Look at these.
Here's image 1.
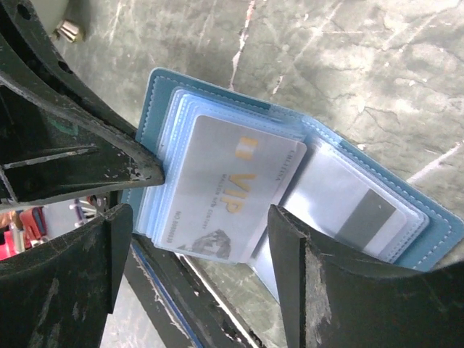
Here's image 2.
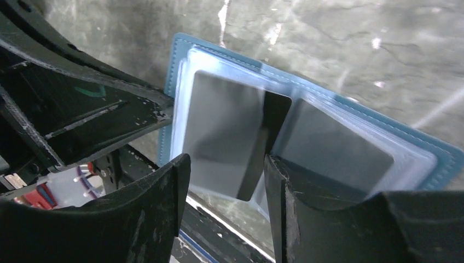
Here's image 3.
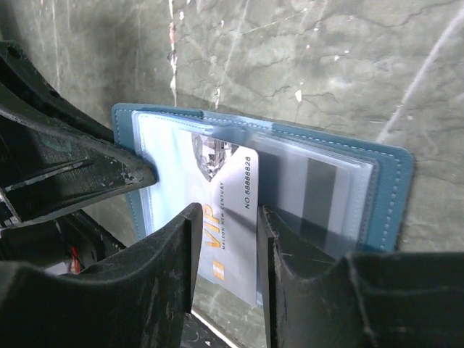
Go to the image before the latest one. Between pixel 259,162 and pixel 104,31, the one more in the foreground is pixel 259,162.
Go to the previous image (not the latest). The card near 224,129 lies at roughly 14.1 cm from the camera.
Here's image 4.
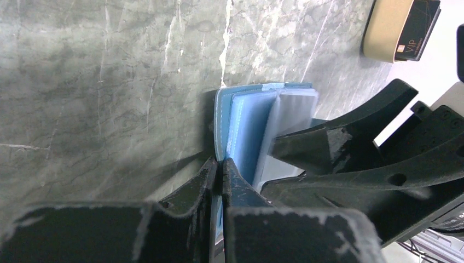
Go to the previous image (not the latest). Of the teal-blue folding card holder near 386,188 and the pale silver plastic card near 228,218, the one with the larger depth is the pale silver plastic card.
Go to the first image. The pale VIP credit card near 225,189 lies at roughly 15.9 cm from the camera.
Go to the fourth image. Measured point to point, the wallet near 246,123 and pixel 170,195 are 8.5 cm apart.
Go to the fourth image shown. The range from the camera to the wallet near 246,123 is 16.0 cm.
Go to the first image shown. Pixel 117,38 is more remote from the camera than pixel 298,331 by 21.2 cm.
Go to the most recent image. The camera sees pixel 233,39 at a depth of 14.4 cm.
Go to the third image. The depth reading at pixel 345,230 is 12.3 cm.
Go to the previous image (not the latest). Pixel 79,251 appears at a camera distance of 37.1 cm.
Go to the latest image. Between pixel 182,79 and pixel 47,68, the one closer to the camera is pixel 47,68.
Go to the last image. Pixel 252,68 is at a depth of 16.8 cm.
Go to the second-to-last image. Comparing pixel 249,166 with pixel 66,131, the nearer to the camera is pixel 249,166.
